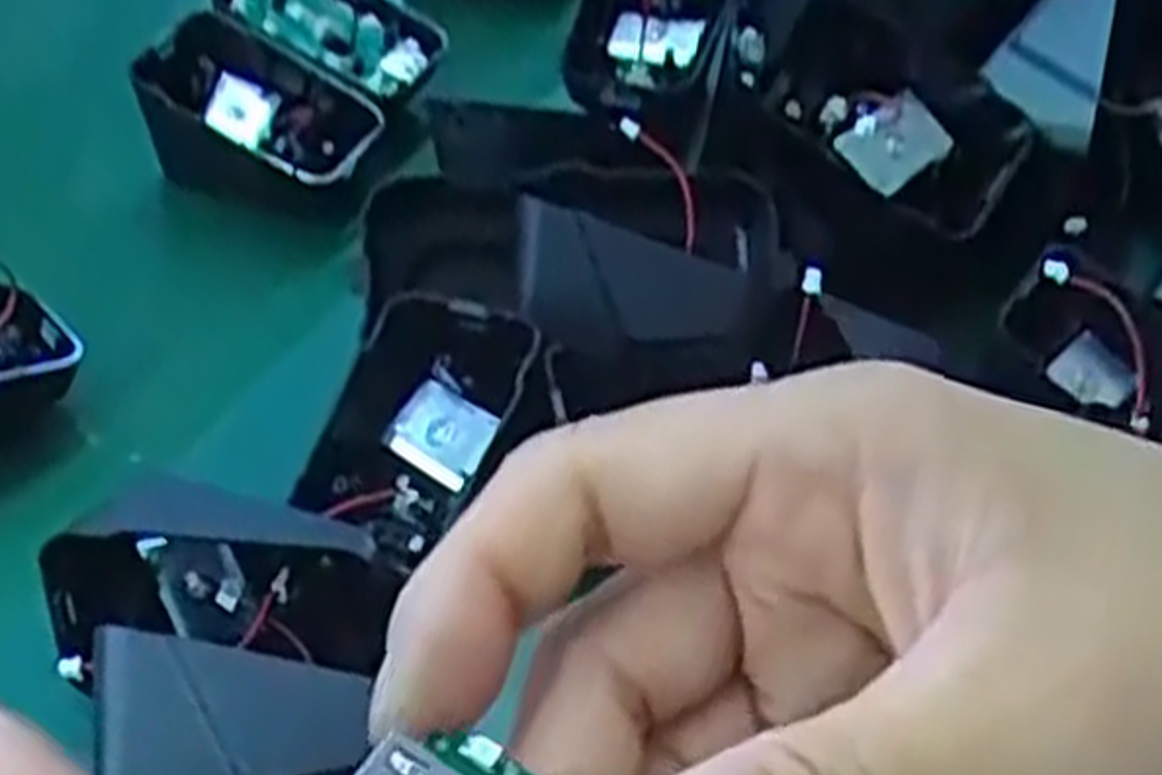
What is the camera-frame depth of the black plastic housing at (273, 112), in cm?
44.5
